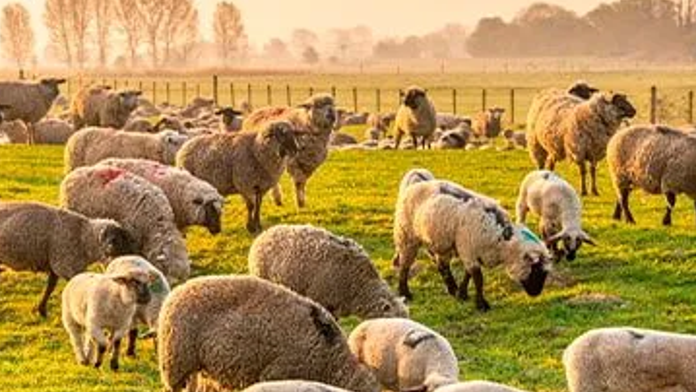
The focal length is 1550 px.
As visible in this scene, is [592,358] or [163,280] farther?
[163,280]

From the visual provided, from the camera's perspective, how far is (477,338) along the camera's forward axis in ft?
65.7

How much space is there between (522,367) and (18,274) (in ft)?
29.5

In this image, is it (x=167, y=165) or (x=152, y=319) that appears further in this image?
(x=167, y=165)

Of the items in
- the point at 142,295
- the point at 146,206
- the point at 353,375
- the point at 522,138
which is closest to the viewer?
the point at 353,375

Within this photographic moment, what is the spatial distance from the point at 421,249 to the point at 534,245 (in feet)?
11.5

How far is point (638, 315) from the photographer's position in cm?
2066

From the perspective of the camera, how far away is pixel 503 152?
39.3 metres

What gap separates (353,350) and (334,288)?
2867mm

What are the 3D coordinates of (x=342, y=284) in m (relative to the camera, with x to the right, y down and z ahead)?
(-0.07, 1.05, 18.40)

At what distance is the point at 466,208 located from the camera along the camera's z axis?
21.2 meters

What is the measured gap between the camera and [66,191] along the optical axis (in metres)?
23.2

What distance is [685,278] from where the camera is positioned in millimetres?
22548

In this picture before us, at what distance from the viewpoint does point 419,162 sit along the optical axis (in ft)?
118

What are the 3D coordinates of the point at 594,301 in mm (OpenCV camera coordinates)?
(3370, 1452, 21378)

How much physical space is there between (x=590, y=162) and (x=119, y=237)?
1162cm

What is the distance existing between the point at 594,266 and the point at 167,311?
1011 centimetres

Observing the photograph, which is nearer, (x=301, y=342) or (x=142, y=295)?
(x=301, y=342)

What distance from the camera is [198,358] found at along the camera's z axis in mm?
14632

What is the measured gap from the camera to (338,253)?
18.5m

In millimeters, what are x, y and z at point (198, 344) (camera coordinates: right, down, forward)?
(-1415, 1405, 14601)

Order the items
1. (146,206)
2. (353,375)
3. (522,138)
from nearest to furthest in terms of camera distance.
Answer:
(353,375) < (146,206) < (522,138)

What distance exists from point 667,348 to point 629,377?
465mm
